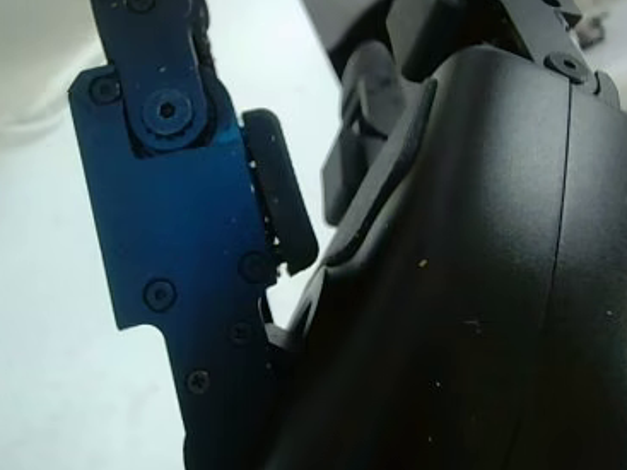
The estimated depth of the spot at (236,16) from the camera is forty-three centimetres.
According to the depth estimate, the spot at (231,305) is seven centimetres from the camera.
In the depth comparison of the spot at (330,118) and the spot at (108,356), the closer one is the spot at (108,356).
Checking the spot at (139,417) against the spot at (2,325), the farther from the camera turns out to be the spot at (139,417).
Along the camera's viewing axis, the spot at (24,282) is twenty-five centimetres out.
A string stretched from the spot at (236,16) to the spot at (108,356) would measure thirty centimetres.
